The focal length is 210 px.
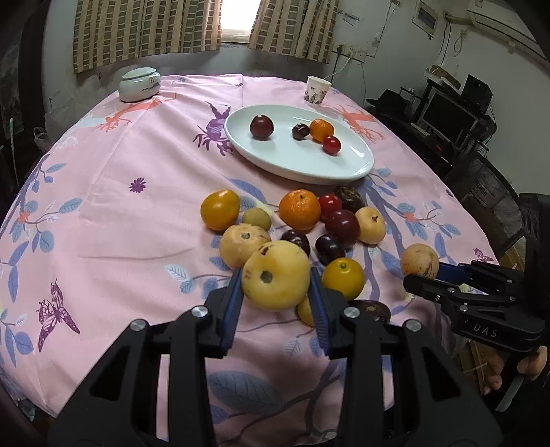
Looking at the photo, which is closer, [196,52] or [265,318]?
[265,318]

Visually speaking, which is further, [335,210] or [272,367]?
[335,210]

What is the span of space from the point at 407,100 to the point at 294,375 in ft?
5.65

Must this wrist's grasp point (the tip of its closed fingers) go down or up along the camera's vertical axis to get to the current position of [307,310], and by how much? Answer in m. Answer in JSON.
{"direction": "down", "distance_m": 0.036}

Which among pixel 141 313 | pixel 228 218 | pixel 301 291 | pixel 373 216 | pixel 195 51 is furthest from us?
pixel 195 51

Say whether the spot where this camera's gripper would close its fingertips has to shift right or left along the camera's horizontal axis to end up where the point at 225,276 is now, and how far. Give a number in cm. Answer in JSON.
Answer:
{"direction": "left", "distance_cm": 4.3}

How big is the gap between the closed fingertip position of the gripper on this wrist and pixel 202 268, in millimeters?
81

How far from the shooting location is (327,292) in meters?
0.09

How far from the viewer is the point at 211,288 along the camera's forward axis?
0.17m

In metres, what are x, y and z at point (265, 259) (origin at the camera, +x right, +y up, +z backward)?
(-0.005, -0.020, -0.105)

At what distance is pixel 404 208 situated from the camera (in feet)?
0.97

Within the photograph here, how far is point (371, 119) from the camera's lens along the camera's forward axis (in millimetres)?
539

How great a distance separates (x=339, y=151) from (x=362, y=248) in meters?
0.21

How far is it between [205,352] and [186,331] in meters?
0.01

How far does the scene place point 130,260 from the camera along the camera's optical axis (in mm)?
166

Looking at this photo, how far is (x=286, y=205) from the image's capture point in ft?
0.71

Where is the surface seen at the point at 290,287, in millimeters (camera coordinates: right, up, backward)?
(8, -33, -98)

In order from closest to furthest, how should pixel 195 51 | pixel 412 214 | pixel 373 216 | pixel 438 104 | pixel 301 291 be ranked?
pixel 301 291, pixel 373 216, pixel 412 214, pixel 195 51, pixel 438 104

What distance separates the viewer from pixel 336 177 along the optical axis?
25.1 cm

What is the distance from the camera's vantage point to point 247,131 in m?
0.34

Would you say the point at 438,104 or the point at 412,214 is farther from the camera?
the point at 438,104

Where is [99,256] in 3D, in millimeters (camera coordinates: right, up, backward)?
(-177, -39, -157)

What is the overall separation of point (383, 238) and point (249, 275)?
182 millimetres

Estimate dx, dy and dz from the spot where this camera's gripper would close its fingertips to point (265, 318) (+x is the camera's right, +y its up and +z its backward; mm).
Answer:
(-7, -46, -26)

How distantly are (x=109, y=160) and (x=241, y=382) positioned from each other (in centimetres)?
34.3

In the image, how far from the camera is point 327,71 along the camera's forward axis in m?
1.08

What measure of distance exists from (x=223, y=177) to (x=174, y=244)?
105 mm
